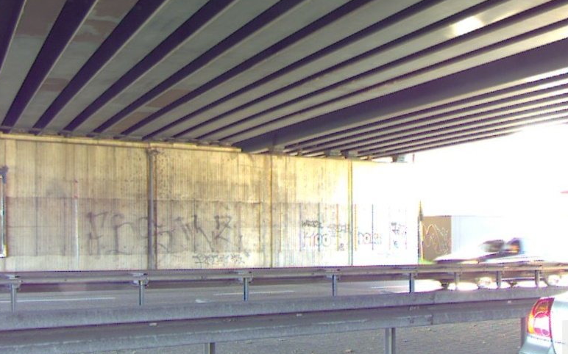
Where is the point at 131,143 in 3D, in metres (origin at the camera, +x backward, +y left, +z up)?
(-27.04, 5.77, 1.22)

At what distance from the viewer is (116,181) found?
2659cm

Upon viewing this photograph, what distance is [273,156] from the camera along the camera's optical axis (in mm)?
30599

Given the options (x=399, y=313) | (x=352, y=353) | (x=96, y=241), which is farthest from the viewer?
(x=96, y=241)

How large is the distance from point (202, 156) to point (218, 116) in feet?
14.5

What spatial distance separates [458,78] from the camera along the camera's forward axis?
2068cm

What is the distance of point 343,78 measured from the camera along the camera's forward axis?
18.9 meters

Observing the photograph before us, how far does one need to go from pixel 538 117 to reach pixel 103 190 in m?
15.6

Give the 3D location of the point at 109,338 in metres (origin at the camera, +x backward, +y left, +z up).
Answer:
(-4.93, 1.22, -1.08)

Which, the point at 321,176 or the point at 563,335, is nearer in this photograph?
the point at 563,335

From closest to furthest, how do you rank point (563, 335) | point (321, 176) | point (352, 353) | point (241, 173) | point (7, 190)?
1. point (563, 335)
2. point (352, 353)
3. point (7, 190)
4. point (241, 173)
5. point (321, 176)

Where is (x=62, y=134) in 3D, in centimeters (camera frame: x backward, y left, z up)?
(-2583, 805, 148)

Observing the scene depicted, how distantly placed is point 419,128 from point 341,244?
658 centimetres

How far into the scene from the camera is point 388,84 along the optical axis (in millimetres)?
19441

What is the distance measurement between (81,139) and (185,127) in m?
3.94

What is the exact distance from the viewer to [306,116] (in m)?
28.8

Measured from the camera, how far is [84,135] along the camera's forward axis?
1033 inches

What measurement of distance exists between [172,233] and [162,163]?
2.62 meters

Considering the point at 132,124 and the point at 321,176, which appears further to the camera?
the point at 321,176

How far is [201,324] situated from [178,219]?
74.9ft

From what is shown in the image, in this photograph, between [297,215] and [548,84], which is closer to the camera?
[548,84]

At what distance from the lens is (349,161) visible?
32.9 m

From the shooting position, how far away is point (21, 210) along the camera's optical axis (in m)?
24.6
